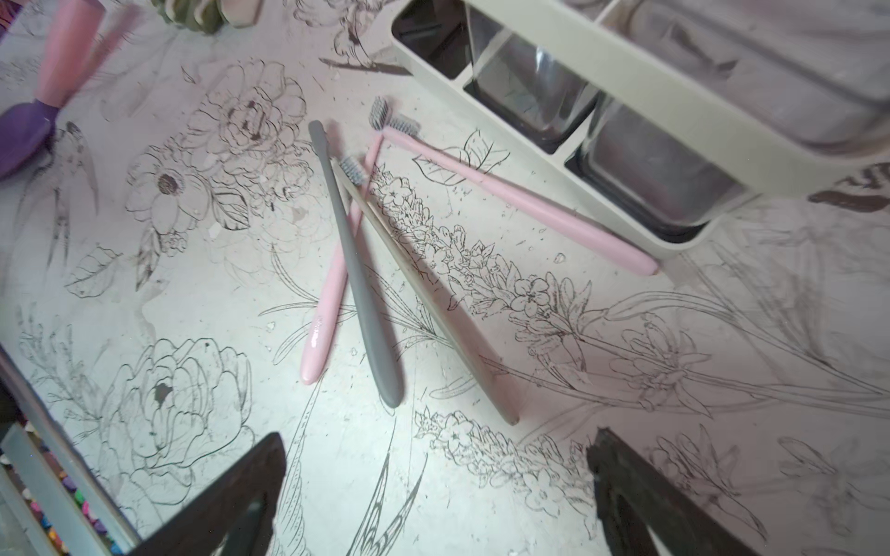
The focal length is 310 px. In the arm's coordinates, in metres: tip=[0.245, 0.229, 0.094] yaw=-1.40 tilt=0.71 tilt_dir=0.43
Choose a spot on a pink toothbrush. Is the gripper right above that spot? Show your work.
Pink toothbrush: at (400, 132)
Spot straight below the gripper: (471, 403)
Gap right in the picture ≈ -0.043 m
Gap up in the picture ≈ 0.160 m
Picture right, in the arm's axes = (cos(yaw), sin(yaw)) = (cos(-1.40), sin(-1.40)) = (0.170, -0.985)
Picture up, in the arm's axes = (-sin(yaw), cos(yaw)) = (0.985, 0.170)
Move = gap right × picture right + gap up × picture up = -0.043 × (0.170, -0.985) + 0.160 × (0.985, 0.170) = (0.150, 0.070) m
New position = tip + move = (0.245, 0.229) + (0.150, 0.070) = (0.395, 0.299) m
Length of the move = √(0.150² + 0.070²) = 0.166 m
Lined up (within 0.02 m)? 0.166 ≥ 0.02, so no
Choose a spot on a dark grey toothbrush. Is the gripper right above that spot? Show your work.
Dark grey toothbrush: at (381, 360)
Spot straight below the gripper: (471, 403)
Gap right in the picture ≈ -0.052 m
Gap up in the picture ≈ 0.022 m
Picture right, in the arm's axes = (cos(yaw), sin(yaw)) = (cos(-1.40), sin(-1.40)) = (0.170, -0.985)
Picture up, in the arm's axes = (-sin(yaw), cos(yaw)) = (0.985, 0.170)
Move = gap right × picture right + gap up × picture up = -0.052 × (0.170, -0.985) + 0.022 × (0.985, 0.170) = (0.013, 0.055) m
New position = tip + move = (0.245, 0.229) + (0.013, 0.055) = (0.258, 0.284) m
Length of the move = √(0.013² + 0.055²) = 0.057 m
Lined up (within 0.02 m)? 0.057 ≥ 0.02, so no
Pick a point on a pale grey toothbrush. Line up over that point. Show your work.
Pale grey toothbrush: at (350, 172)
Spot straight below the gripper: (471, 403)
Gap right in the picture ≈ -0.074 m
Gap up in the picture ≈ 0.131 m
Picture right, in the arm's axes = (cos(yaw), sin(yaw)) = (cos(-1.40), sin(-1.40)) = (0.170, -0.985)
Picture up, in the arm's axes = (-sin(yaw), cos(yaw)) = (0.985, 0.170)
Move = gap right × picture right + gap up × picture up = -0.074 × (0.170, -0.985) + 0.131 × (0.985, 0.170) = (0.116, 0.095) m
New position = tip + move = (0.245, 0.229) + (0.116, 0.095) = (0.361, 0.324) m
Length of the move = √(0.116² + 0.095²) = 0.150 m
Lined up to begin with (within 0.02 m)? 0.150 ≥ 0.02, so no
